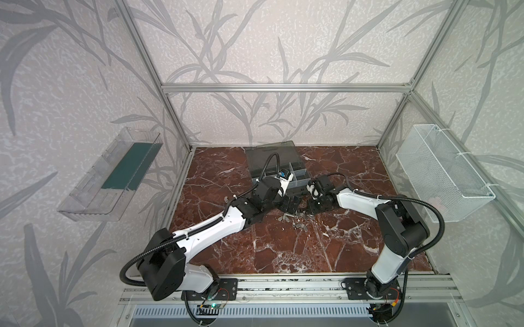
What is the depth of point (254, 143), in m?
1.272
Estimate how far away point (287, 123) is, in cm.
116.4
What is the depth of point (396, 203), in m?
0.543
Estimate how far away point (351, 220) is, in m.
0.938
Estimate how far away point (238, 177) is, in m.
1.098
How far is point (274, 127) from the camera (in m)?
1.183
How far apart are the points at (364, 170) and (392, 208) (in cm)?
62.7
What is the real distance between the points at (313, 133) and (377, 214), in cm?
78.1
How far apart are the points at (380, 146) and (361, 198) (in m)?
0.793
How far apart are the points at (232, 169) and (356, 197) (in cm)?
71.4
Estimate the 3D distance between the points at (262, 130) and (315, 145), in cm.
33.5
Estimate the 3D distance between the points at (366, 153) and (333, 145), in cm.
20.0
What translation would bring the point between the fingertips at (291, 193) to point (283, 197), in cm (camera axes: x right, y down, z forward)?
-3.7, 0.0, -9.5
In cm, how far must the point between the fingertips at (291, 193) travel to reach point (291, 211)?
10.3
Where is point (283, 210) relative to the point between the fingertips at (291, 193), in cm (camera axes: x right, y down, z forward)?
-3.5, 4.6, -9.4
